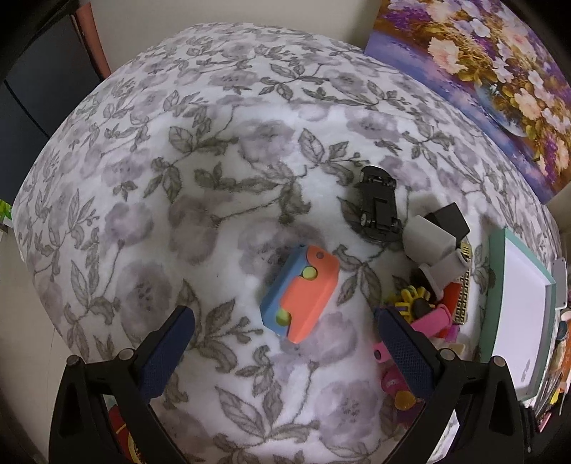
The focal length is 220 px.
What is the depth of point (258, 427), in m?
0.13
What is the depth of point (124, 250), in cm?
16.8
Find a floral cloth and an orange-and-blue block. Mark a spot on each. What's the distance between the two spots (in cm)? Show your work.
Floral cloth: pixel (150, 200), depth ≈ 18.2 cm
Orange-and-blue block: pixel (302, 291), depth ≈ 14.9 cm
Offset in the image plane ≈ 16.2 cm
Depth offset = 18.2 - 14.9 = 3.3 cm
Straight-line distance = √(offset in the image plane² + depth offset²) = √(16.2² + 3.3²) = 16.5 cm
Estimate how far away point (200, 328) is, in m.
0.16
